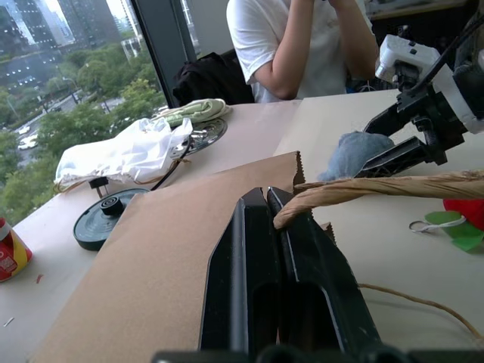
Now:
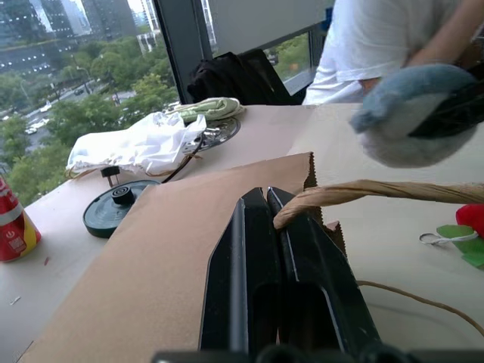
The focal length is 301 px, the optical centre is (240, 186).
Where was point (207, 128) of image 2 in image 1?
[194, 131]
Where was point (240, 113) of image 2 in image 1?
[227, 113]
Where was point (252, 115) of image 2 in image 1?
[239, 114]
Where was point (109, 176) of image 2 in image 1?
[98, 187]
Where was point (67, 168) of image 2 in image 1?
[55, 182]
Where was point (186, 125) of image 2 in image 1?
[172, 129]
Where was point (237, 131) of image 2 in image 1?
[225, 132]
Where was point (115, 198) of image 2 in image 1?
[104, 209]
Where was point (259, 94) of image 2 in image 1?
[246, 93]
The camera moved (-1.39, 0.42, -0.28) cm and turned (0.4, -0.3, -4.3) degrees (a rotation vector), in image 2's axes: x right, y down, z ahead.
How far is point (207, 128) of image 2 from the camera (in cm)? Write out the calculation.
Match in image 1: (194, 131)
Lens distortion: small
Without the rotation = (194, 131) rotated by (-0.4, 0.3, 4.3) degrees = (200, 130)
Disparity in x = 200 - 207 = -7 px, too small to triangulate
Depth by eye ~ 62.8 cm
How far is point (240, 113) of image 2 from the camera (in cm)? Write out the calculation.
Match in image 1: (227, 113)
Lens distortion: small
Without the rotation = (227, 113) rotated by (-0.4, 0.3, 4.3) degrees = (234, 115)
Disparity in x = 234 - 240 = -6 px, too small to triangulate
Depth by eye ~ 68.1 cm
